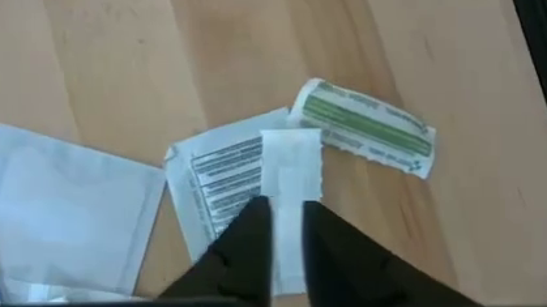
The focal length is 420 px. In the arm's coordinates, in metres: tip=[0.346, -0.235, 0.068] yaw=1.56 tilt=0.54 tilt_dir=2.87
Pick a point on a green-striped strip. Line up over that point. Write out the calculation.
Green-striped strip: at (364, 128)
Spot straight below the gripper: (259, 217)
Gap right in the image ≈ 0.042 m
Gap up in the image ≈ 0.033 m
Image right, in the arm's axes = (cos(yaw), sin(yaw)) = (cos(1.56), sin(1.56)) = (0.011, 1.000)
Image up, in the arm's axes = (-sin(yaw), cos(yaw)) = (-1.000, 0.011)
Move = gap right * image right + gap up * image up = 0.042 * (0.011, 1.000) + 0.033 * (-1.000, 0.011) = (-0.033, 0.042) m
Target = tip + move = (0.346, -0.235) + (-0.033, 0.042) = (0.313, -0.193) m
Distance to move = sqrt((-0.033)^2 + 0.042^2) = 0.053 m
Already lined up (within 0.02 m)? 0.053 >= 0.02, so no
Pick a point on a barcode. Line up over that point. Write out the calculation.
Barcode: at (243, 186)
Spot straight below the gripper: (259, 217)
Gap right in the image ≈ -0.006 m
Gap up in the image ≈ 0.012 m
Image right, in the arm's axes = (cos(yaw), sin(yaw)) = (cos(1.56), sin(1.56)) = (0.011, 1.000)
Image up, in the arm's axes = (-sin(yaw), cos(yaw)) = (-1.000, 0.011)
Move = gap right * image right + gap up * image up = -0.006 * (0.011, 1.000) + 0.012 * (-1.000, 0.011) = (-0.012, -0.006) m
Target = tip + move = (0.346, -0.235) + (-0.012, -0.006) = (0.334, -0.241) m
Distance to move = sqrt((-0.012)^2 + (-0.006)^2) = 0.013 m
Already lined up (within 0.02 m)? 0.013 < 0.02, so yes
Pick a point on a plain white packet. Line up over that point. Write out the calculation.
Plain white packet: at (60, 212)
Spot straight below the gripper: (259, 217)
Gap right in the image ≈ -0.072 m
Gap up in the image ≈ 0.002 m
Image right, in the arm's axes = (cos(yaw), sin(yaw)) = (cos(1.56), sin(1.56)) = (0.011, 1.000)
Image up, in the arm's axes = (-sin(yaw), cos(yaw)) = (-1.000, 0.011)
Move = gap right * image right + gap up * image up = -0.072 * (0.011, 1.000) + 0.002 * (-1.000, 0.011) = (-0.003, -0.072) m
Target = tip + move = (0.346, -0.235) + (-0.003, -0.072) = (0.343, -0.307) m
Distance to move = sqrt((-0.003)^2 + (-0.072)^2) = 0.072 m
Already lined up (within 0.02 m)? 0.072 >= 0.02, so no
